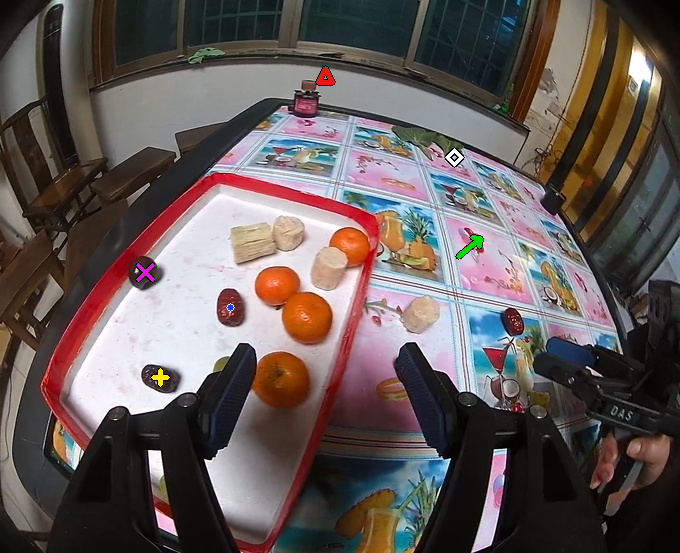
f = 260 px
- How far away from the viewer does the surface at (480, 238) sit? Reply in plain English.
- The surface at (480, 238) appears at a camera distance of 32.0 centimeters.
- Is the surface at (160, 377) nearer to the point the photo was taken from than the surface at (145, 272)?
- Yes.
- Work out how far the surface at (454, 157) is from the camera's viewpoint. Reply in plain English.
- The distance between the lens and the surface at (454, 157) is 51.4 centimeters.
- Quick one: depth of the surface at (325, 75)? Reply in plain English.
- The range from the camera to the surface at (325, 75) is 99.7 centimeters.
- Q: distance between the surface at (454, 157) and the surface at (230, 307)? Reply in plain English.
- The Euclidean distance from the surface at (454, 157) to the surface at (230, 307) measures 58.3 centimeters.
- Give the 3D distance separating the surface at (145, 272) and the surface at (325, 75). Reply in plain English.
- Straight-line distance, the surface at (145, 272) to the surface at (325, 75): 128.4 centimeters.
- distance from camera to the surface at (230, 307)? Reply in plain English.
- The camera depth at the surface at (230, 307) is 18.2 centimeters.
